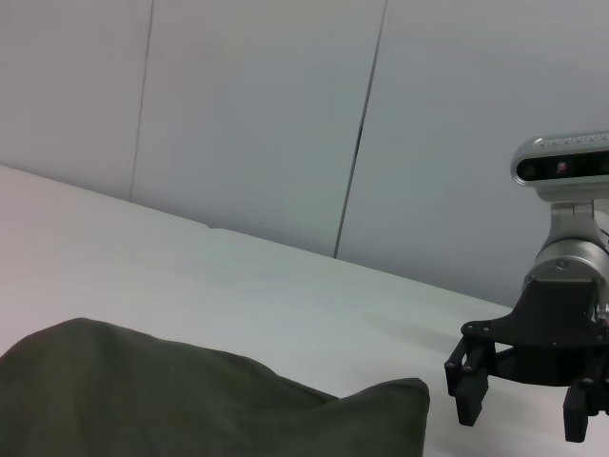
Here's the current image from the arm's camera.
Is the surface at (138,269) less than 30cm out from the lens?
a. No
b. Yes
a
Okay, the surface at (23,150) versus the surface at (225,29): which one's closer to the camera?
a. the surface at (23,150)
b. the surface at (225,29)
b
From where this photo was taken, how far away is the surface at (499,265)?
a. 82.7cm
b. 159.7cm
a
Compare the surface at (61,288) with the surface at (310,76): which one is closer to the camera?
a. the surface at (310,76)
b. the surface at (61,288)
b
